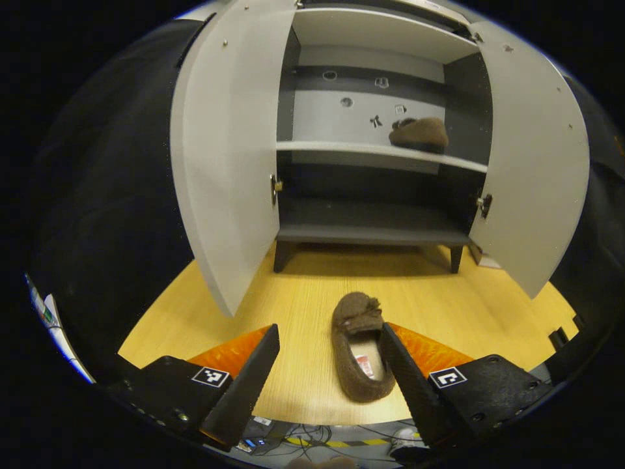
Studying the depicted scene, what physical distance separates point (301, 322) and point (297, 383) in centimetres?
13.7

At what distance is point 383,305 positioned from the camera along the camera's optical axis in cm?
38.0

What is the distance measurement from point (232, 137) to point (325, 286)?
37.4 centimetres

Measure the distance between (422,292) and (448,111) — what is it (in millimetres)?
642

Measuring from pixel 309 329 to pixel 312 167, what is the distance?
0.518 metres

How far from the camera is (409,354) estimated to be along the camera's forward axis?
9.1 centimetres

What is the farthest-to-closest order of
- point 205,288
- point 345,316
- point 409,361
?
point 205,288, point 345,316, point 409,361

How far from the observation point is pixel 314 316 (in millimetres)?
363

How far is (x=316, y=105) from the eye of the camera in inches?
20.79

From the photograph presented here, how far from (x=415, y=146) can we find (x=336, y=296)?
0.399 m

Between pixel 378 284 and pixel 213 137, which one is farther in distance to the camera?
pixel 378 284

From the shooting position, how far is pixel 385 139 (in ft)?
1.856

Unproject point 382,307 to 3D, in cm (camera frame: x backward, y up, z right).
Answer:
(-37.6, -16.6, 13.8)

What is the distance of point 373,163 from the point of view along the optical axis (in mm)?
602

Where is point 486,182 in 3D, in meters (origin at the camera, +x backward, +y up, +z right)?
(-0.324, 0.132, 0.375)

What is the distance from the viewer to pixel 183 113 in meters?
0.095

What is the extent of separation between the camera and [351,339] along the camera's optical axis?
25.8 cm

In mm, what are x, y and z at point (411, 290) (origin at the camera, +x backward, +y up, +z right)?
(-415, -144, 222)

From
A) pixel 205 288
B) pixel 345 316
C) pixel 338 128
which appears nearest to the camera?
pixel 345 316

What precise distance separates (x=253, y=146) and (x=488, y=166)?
0.463 m

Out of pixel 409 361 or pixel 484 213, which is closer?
pixel 409 361

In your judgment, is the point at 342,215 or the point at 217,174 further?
the point at 342,215

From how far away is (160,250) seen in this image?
0.737 meters
